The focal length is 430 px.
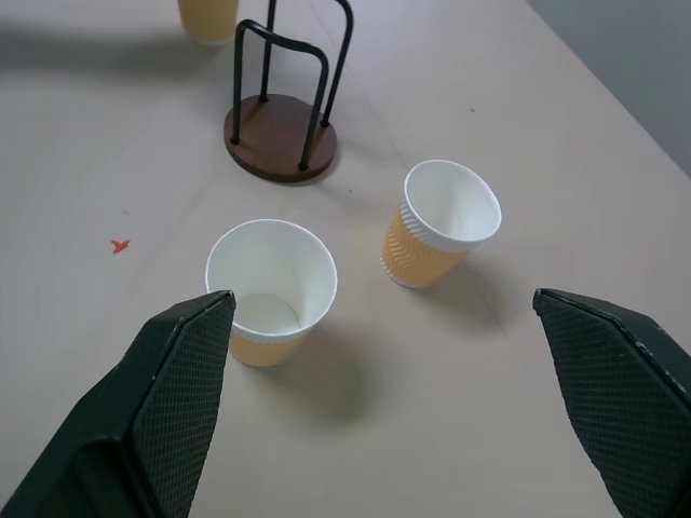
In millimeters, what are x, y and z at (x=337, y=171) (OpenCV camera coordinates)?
(-2, -83, 399)

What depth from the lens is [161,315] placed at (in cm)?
8.1

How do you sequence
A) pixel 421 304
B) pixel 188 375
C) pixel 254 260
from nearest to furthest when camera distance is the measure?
pixel 188 375 → pixel 254 260 → pixel 421 304

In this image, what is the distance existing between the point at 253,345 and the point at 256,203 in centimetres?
14.8

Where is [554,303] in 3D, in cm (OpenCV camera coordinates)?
(4.8, 1.0, 9.5)

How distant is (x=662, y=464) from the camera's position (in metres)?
0.064

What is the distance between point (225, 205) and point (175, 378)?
29.3 centimetres

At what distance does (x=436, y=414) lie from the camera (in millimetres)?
300

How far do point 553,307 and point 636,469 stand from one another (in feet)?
0.116

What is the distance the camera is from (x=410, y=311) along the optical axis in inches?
13.42

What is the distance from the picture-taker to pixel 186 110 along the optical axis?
0.389 metres

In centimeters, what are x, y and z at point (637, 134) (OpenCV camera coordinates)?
(41.4, -17.5, 58.8)

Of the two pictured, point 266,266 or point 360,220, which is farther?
point 360,220

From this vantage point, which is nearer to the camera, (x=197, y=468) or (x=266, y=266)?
(x=197, y=468)

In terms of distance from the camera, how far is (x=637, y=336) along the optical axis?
0.234 feet

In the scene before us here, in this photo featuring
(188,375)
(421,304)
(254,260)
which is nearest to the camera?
(188,375)

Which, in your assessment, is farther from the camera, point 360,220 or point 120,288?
point 360,220

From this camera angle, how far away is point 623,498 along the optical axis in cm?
7.2

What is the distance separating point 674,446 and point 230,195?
0.333 metres

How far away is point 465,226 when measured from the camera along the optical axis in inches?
13.04

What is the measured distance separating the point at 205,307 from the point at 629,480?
83mm

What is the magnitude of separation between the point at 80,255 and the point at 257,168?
15.0 centimetres

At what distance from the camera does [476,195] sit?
325 mm
